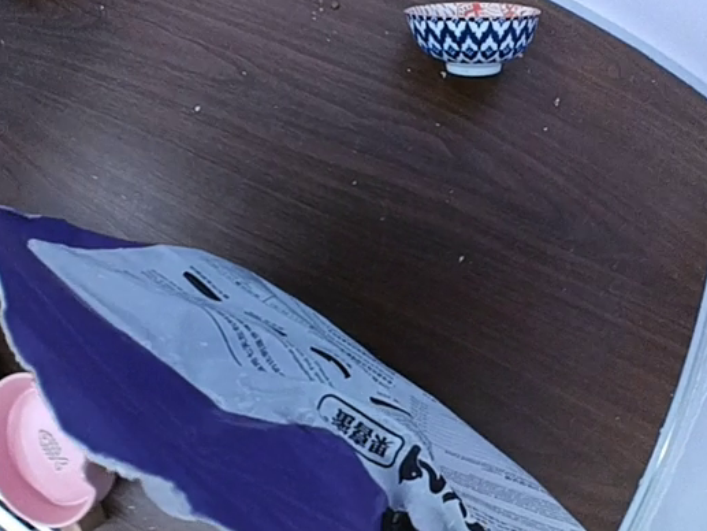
- The surface at 622,145: less than 700 mm from camera?
(A) No
(B) Yes
- B
- Estimate the camera's range to the surface at 294,111.
(A) 165 mm
(B) 596 mm
(C) 253 mm
(D) 388 mm
- D
- How far from the camera would you say the surface at 101,4 is?
(A) 409 mm
(B) 103 mm
(C) 258 mm
(D) 163 mm
- A
